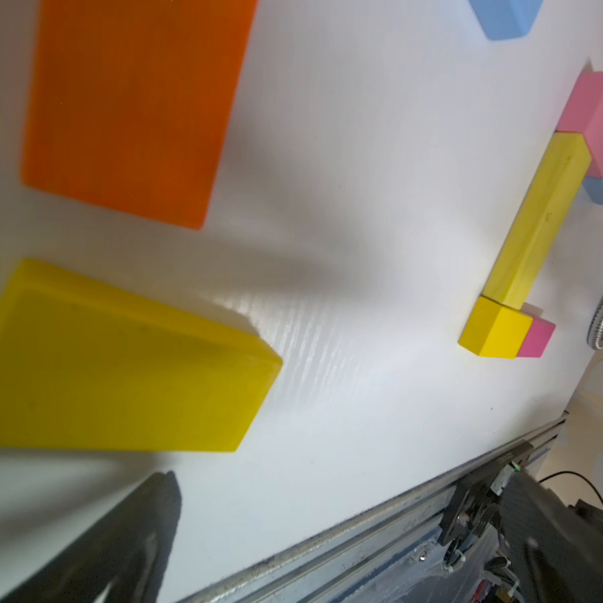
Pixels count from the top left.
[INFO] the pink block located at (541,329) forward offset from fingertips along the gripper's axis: 0.15 meters
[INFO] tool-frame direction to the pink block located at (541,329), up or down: down
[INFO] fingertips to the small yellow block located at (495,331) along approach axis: 0.10 meters
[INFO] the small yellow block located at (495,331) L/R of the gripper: right
